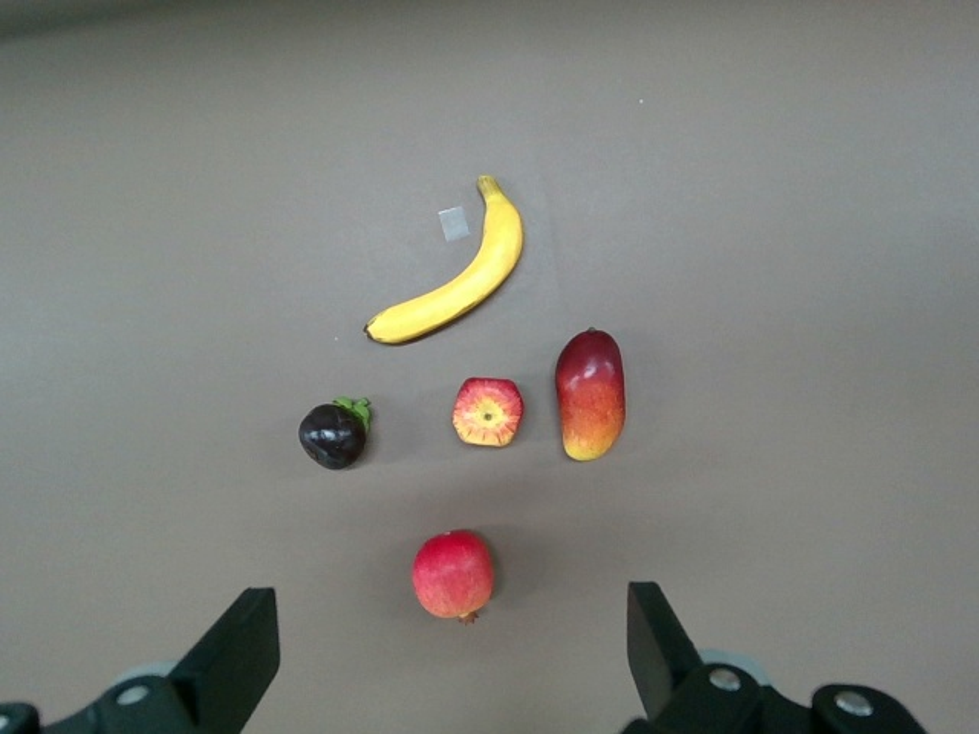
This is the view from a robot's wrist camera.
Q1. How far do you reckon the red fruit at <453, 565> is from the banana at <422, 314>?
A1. 23.1 centimeters

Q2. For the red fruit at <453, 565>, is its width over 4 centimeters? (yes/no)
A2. Yes

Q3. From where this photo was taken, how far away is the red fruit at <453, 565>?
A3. 53.3 centimeters

